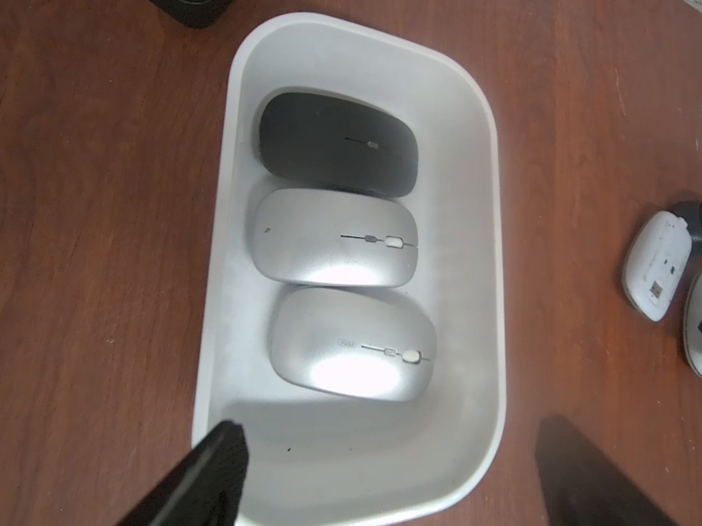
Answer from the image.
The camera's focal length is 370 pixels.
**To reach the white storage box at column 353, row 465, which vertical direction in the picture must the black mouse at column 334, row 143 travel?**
down

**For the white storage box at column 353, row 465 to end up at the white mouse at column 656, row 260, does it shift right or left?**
right

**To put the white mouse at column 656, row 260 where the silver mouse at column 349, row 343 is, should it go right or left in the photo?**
left

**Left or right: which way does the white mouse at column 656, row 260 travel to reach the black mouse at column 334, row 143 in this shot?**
left

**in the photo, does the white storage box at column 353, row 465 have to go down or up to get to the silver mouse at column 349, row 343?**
up

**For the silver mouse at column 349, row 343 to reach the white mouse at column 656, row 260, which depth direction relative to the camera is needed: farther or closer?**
farther

